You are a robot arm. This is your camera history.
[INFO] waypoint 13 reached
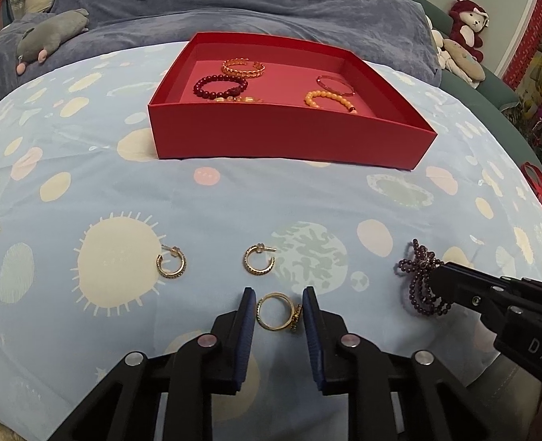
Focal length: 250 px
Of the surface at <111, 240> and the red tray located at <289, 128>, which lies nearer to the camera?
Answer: I'd say the surface at <111, 240>.
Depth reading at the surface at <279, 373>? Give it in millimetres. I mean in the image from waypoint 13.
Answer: Depth: 106 mm.
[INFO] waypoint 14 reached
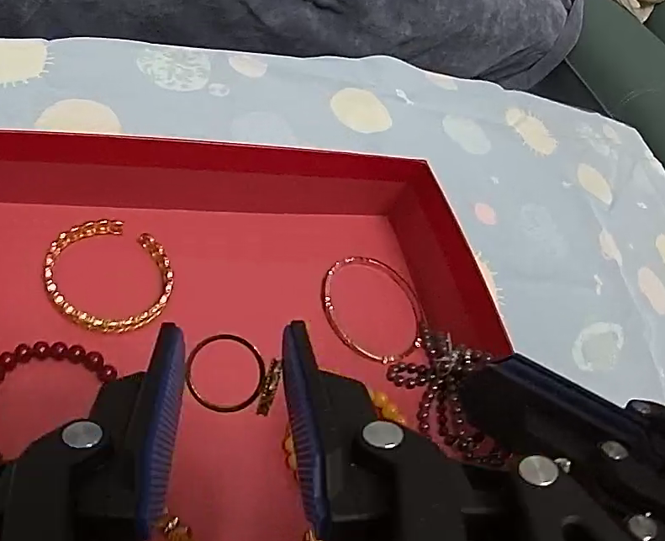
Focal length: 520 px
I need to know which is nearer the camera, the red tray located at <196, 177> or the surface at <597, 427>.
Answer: Closer: the surface at <597, 427>
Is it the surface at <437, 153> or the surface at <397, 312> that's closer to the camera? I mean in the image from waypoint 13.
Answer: The surface at <397, 312> is the nearer one.
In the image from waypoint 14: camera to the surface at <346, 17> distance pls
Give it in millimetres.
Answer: It's about 791 mm away.
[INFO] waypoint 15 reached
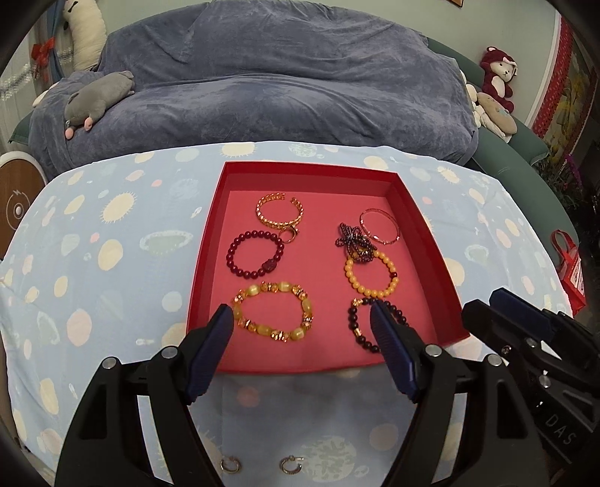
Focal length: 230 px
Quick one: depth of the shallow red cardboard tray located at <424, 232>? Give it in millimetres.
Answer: Roughly 243 mm from the viewpoint.
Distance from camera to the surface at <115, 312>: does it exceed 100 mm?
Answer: Yes.
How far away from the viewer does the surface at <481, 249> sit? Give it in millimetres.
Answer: Approximately 298 mm.
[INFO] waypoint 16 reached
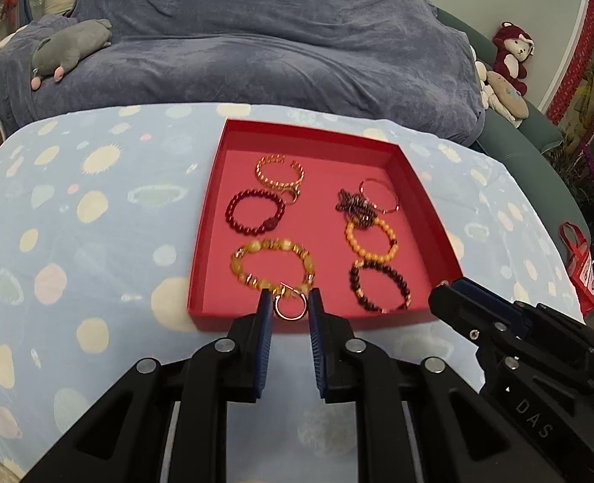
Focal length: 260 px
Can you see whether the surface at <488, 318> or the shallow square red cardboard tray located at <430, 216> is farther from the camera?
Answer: I think the shallow square red cardboard tray located at <430, 216>.
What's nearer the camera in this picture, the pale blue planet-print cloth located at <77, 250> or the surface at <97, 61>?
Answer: Pretty sure it's the pale blue planet-print cloth located at <77, 250>.
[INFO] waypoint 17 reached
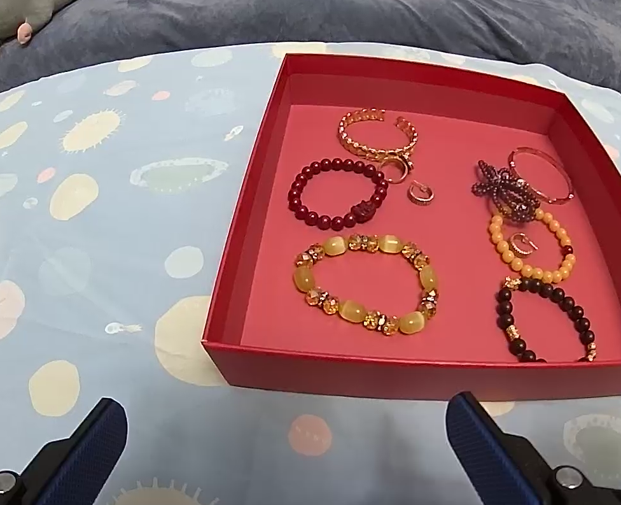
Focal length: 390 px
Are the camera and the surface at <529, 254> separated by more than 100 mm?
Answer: Yes.
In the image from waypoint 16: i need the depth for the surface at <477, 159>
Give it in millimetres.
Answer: Depth: 510 mm.
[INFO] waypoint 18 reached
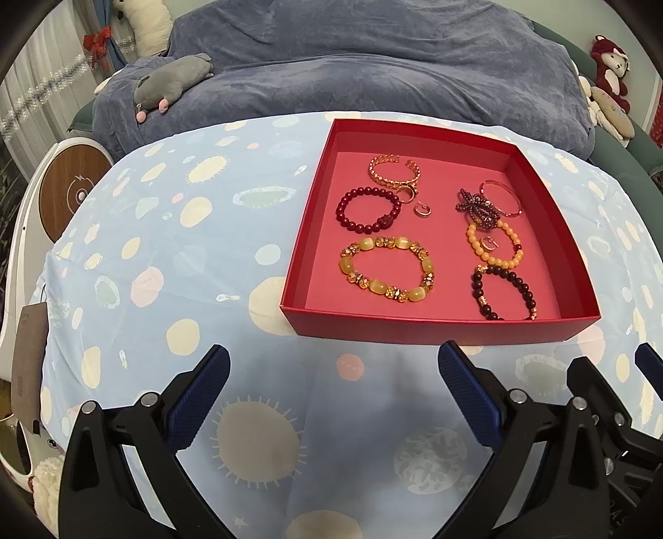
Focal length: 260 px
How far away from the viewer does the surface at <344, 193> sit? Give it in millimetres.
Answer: The camera is 258 mm from the surface at <344, 193>.
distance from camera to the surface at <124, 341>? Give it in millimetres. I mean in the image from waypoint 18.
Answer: Looks like 179 mm.
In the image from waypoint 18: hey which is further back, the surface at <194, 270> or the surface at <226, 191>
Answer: The surface at <226, 191> is the farther one.
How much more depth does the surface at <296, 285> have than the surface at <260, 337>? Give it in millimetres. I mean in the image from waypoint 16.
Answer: 147 mm more distance.
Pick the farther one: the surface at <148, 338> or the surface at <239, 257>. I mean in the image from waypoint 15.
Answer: The surface at <239, 257> sits farther back.
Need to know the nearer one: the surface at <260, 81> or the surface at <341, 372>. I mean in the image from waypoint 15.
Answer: Going with the surface at <341, 372>.
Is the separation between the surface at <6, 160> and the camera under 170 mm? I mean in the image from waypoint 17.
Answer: No.
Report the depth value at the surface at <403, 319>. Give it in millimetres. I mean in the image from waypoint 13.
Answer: 131 mm from the camera.
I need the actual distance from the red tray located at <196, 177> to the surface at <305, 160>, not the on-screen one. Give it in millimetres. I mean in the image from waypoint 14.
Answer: ~55 mm
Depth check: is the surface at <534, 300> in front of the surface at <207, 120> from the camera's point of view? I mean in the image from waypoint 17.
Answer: Yes.
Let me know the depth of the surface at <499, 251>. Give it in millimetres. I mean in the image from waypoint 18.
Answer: Roughly 207 mm from the viewpoint.
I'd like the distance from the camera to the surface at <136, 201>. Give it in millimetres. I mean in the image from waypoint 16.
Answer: Maybe 250 mm.
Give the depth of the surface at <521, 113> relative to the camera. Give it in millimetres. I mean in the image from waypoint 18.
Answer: About 605 mm.
